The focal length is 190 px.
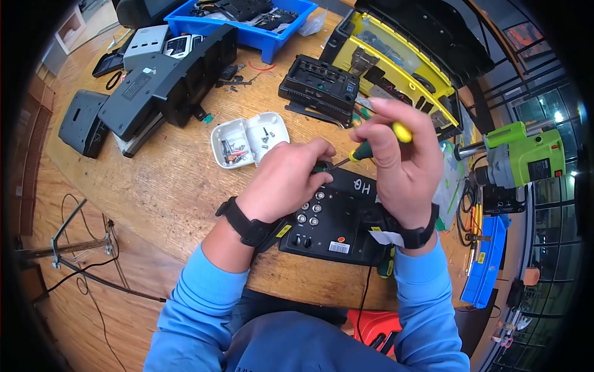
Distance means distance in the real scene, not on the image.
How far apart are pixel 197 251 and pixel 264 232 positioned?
9.9 centimetres

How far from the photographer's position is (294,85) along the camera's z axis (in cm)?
29.8

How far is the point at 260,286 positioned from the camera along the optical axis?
0.950ft

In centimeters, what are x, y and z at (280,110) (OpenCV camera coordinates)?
(-3.5, -15.4, 32.9)

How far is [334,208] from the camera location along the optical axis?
0.30 meters

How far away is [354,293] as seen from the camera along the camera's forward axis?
32.8 centimetres

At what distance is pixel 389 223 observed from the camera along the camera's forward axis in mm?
207

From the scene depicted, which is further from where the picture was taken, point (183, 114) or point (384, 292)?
point (384, 292)

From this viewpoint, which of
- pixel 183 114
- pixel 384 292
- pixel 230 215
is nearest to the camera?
pixel 230 215

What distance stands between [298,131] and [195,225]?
24.0cm

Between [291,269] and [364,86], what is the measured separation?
388 millimetres

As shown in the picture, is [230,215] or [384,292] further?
[384,292]

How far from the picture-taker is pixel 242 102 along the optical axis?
310 millimetres

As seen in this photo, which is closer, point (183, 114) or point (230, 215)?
point (230, 215)

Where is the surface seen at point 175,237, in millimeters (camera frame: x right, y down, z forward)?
(-204, 72, 259)

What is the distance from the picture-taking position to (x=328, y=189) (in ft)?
0.97

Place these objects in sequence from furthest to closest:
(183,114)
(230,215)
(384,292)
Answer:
(384,292) → (183,114) → (230,215)

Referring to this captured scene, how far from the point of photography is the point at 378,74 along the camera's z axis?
0.30 meters

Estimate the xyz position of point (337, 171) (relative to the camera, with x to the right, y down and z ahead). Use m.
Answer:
(0.061, -0.034, 0.299)

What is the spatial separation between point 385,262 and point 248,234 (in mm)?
262

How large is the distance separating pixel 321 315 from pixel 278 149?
52.3 centimetres

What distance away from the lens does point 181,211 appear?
10.54 inches

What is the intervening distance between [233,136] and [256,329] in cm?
36.5
